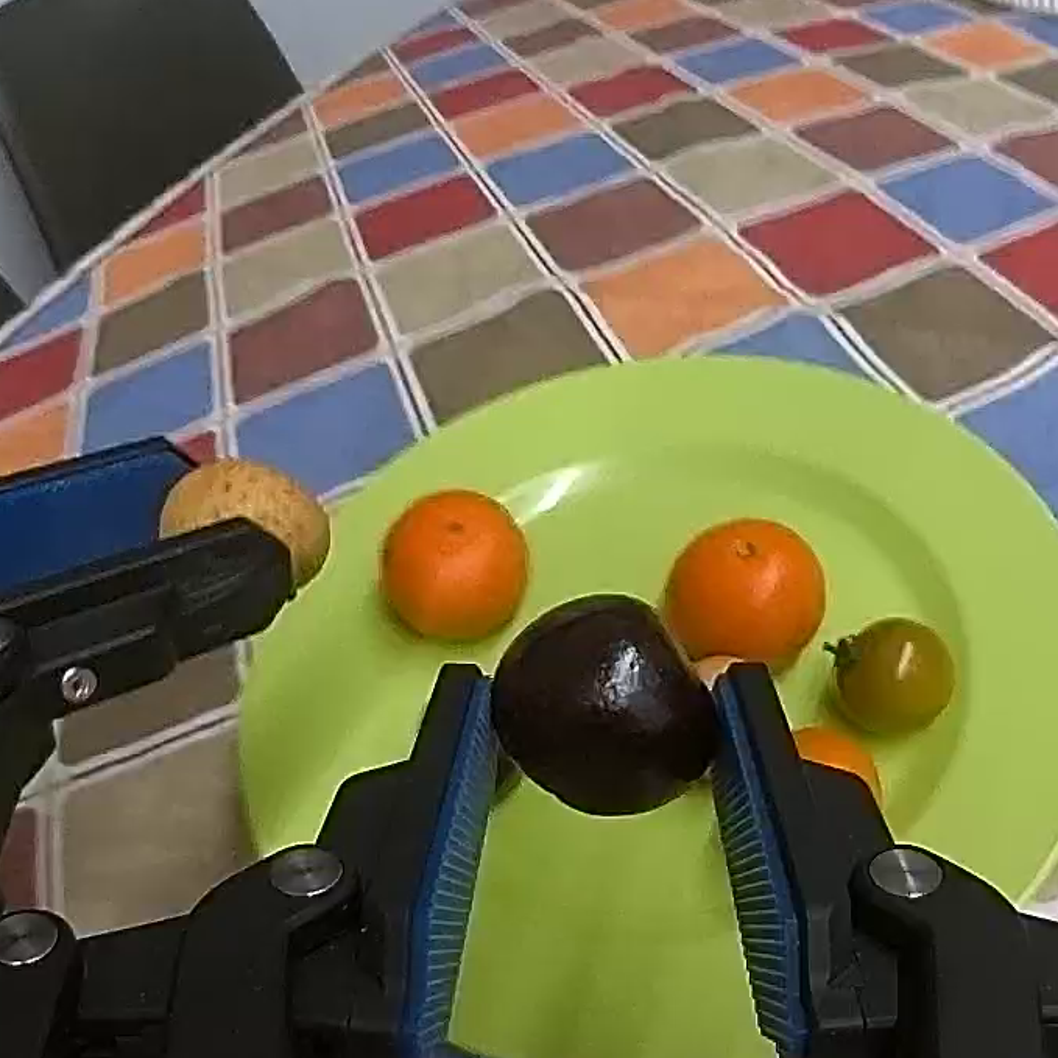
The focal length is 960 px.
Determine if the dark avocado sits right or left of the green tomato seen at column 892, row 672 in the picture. left
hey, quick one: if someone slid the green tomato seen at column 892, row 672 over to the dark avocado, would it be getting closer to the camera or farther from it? closer
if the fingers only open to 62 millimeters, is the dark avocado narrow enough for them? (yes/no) yes
